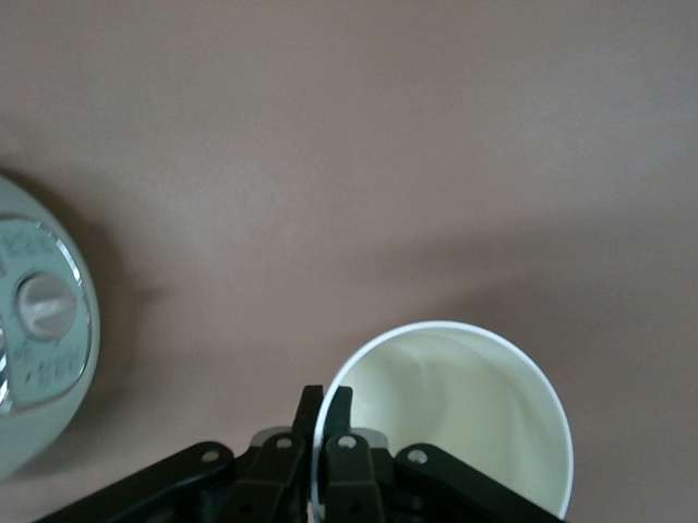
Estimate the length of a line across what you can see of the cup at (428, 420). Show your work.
Actual span ≈ 8.3 cm
Edge pixels: (317, 422), (566, 419)
Span in the image = √((566 − 317)² + (422 − 419)²) = 249 px
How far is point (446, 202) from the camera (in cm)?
33.4
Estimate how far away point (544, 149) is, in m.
0.331
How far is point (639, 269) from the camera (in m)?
0.339
